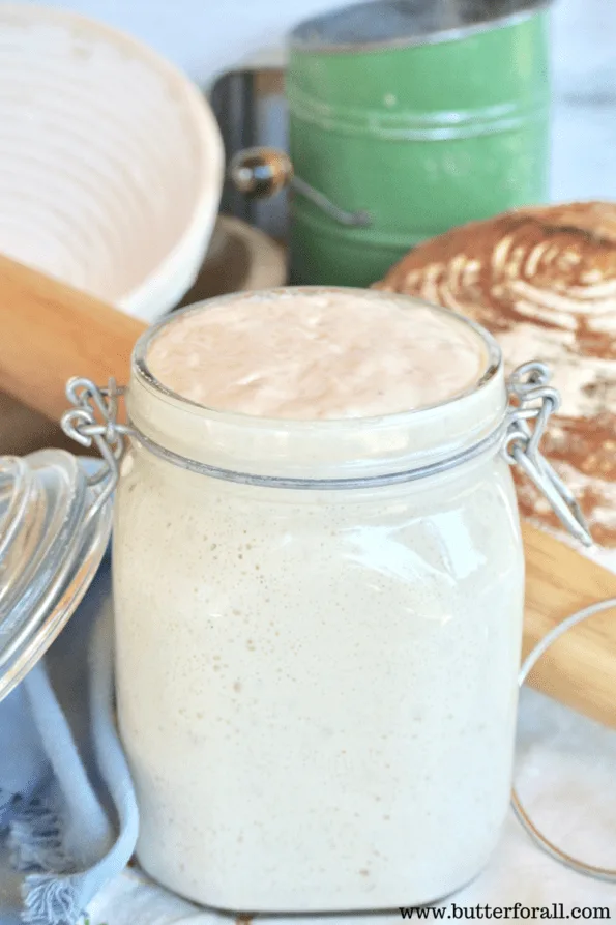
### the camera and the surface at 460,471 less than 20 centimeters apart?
no

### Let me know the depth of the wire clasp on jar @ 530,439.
Approximately 45.2 centimeters.

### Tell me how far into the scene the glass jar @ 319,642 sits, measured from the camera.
The depth is 42.4 centimeters.

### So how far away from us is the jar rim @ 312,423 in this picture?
It's roughly 40.3 centimeters from the lens.

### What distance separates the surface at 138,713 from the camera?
Somewhere near 45.7 centimeters.

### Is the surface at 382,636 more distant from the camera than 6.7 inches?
yes

